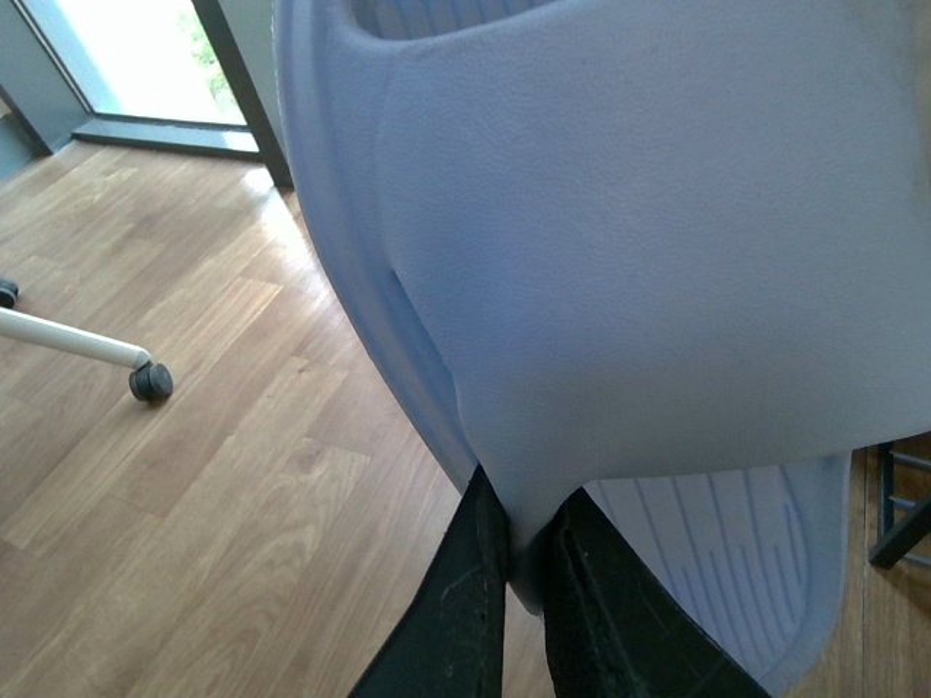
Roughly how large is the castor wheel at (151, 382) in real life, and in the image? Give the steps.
Real size ≈ 5.8 cm
Edge pixels: (151, 364), (151, 402)
Size in pixels = 402 − 364 = 38 px
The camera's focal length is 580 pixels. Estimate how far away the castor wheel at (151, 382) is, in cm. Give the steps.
Depth = focal length × real size / size in pixels = 580 × 5.8 / 38 = 88.5 cm
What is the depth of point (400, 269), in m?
0.085
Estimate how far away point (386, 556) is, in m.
0.659
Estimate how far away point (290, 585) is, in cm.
65.7
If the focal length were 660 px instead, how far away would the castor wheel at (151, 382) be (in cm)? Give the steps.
Depth = focal length × real size / size in pixels = 660 × 5.8 / 38 = 100.7 cm
